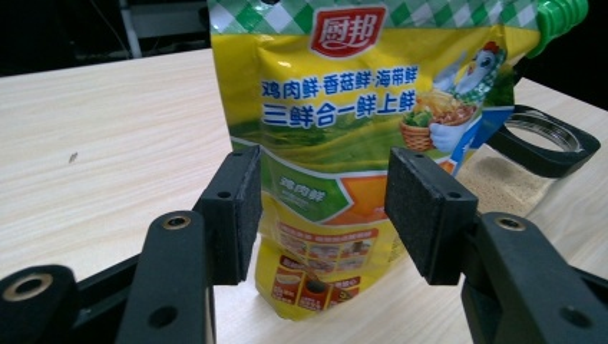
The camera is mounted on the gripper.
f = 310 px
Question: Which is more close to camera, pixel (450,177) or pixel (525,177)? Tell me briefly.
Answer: Pixel (450,177), it seems.

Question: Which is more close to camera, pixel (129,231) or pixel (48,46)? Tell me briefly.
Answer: Pixel (129,231), it seems.

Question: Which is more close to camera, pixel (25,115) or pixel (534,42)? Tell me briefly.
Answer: Pixel (534,42), it seems.

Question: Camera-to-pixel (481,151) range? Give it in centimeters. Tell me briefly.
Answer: Roughly 26.9cm.

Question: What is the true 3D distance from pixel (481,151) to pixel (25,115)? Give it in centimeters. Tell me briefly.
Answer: Roughly 47.5cm.

